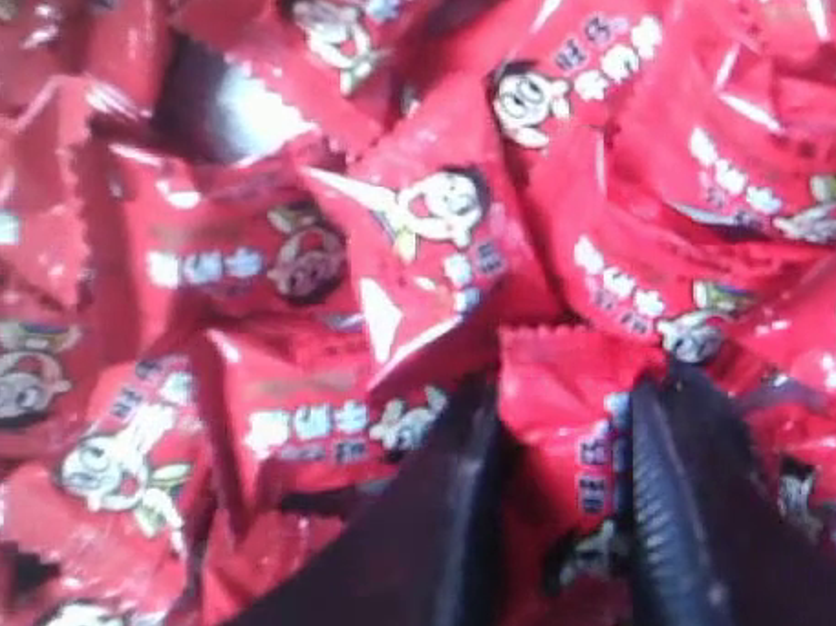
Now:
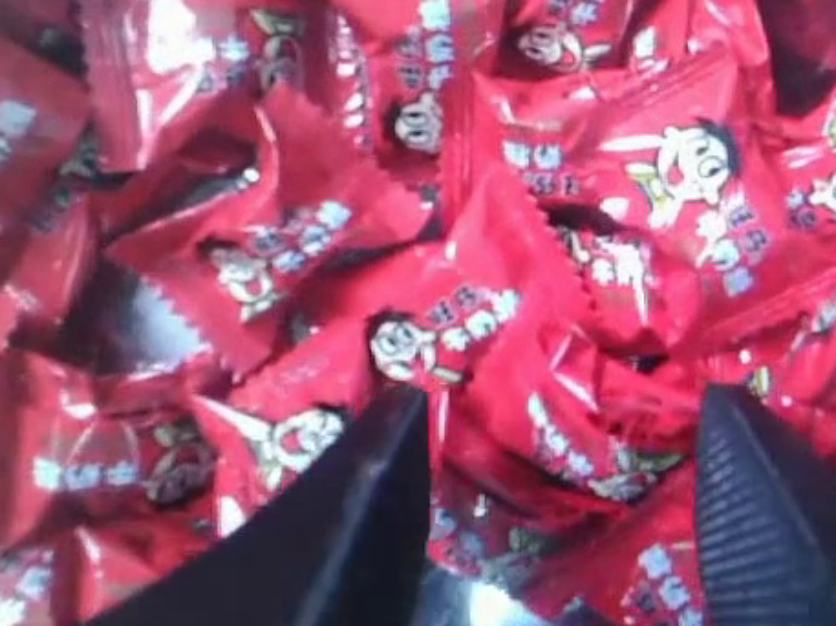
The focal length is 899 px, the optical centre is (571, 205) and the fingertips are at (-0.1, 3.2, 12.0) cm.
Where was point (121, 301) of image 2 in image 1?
[208, 90]
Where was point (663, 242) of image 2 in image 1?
out of view
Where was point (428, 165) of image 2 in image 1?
out of view
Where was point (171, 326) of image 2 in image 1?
[267, 110]
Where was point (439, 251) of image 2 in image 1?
out of view
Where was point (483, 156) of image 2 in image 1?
out of view
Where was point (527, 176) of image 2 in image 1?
out of view
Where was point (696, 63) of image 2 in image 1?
out of view
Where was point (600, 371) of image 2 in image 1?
[777, 88]
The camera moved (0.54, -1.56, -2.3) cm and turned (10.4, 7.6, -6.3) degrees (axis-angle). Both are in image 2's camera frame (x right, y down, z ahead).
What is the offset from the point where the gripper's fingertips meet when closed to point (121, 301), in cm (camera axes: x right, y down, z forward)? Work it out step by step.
Match in image 1: (208, 90)
Lens distortion: small
Corrected for the turn = (208, 90) rotated by (-10.4, -7.6, 6.3) degrees = (73, 204)
Parallax in y = 204 - 301 = -97 px
Pixels from centre = 204 - 205 = -1 px
Depth = (focal length · move down - pixels from centre · move ahead) / parallax = (899 · (-1.56) - (-1) · (-2.3)) / (-97) = (-1402.44 - 2.3) / (-97) = -1404.74 / (-97) = 14.5 cm
Right of the camera = (x - centre x) · depth / focal length = (121 - 571) · 14.5 / 899 = -7.3 cm
Down from the camera = (y - centre y) · depth / focal length = (301 - 205) · 14.5 / 899 = 1.5 cm
Offset = (right, down, depth) - fingertips = (-7.3, 1.5, 14.5) - (-0.1, 3.2, 12.0) = (-7.2, -1.7, 2.5) cm
Would the fingertips close on that exact spot? no
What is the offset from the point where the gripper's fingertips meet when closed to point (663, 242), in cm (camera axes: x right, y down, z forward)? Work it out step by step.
Match in image 1: out of view, so can't triangulate
Depth by eye ≈ 13.0 cm
Right of the camera = (x - centre x) · depth / focal length = (663 - 571) · 13.0 / 899 = 1.3 cm
Down from the camera = (y - centre y) · depth / focal length = (242 - 205) · 13.0 / 899 = 0.5 cm
Offset = (right, down, depth) - fingertips = (1.3, 0.5, 13.0) - (-0.1, 3.2, 12.0) = (1.4, -2.7, 1.0) cm
Would the fingertips close on that exact spot? no
